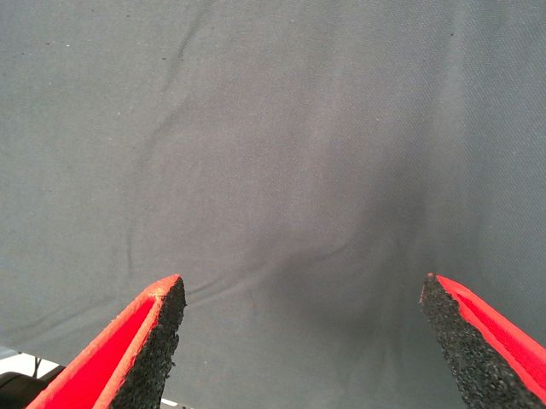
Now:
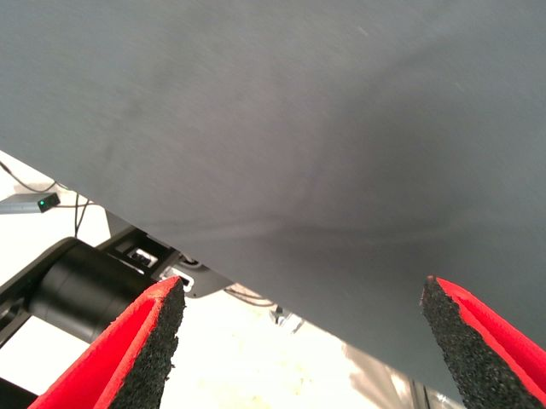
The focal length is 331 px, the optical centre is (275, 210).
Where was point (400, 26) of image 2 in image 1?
[150, 101]
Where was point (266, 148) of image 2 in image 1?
[82, 232]
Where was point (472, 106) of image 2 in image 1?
[237, 149]
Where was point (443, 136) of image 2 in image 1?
[225, 181]
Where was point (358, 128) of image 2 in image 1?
[151, 193]
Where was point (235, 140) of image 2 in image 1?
[54, 231]
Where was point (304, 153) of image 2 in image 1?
[116, 228]
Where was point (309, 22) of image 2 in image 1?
[79, 117]
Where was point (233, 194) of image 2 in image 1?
[69, 284]
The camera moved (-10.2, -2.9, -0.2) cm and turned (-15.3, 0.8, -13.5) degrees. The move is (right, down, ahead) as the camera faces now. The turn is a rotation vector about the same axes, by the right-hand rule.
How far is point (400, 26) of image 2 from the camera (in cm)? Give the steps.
In image 1: (150, 101)
Lens distortion: small
Without the rotation = (150, 101) rotated by (15.3, -0.8, 13.5) degrees = (170, -43)
Parallax in x = 170 - 400 = -230 px
Pixels from centre = 170 - 275 = -105 px
Depth = (focal length * move right - pixels from centre * move ahead) / parallax = (331 * (-10.2) - (-105) * (-0.2)) / (-230) = (-3376.2 - 21) / (-230) = -3397.2 / (-230) = 14.8 cm
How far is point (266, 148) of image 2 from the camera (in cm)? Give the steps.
In image 1: (82, 232)
Lens distortion: small
Without the rotation = (82, 232) rotated by (15.3, -0.8, 13.5) degrees = (79, 94)
Parallax in x = 79 - 266 = -187 px
Pixels from centre = 79 - 275 = -196 px
Depth = (focal length * move right - pixels from centre * move ahead) / parallax = (331 * (-10.2) - (-196) * (-0.2)) / (-187) = (-3376.2 - 39.2) / (-187) = -3415.4 / (-187) = 18.3 cm
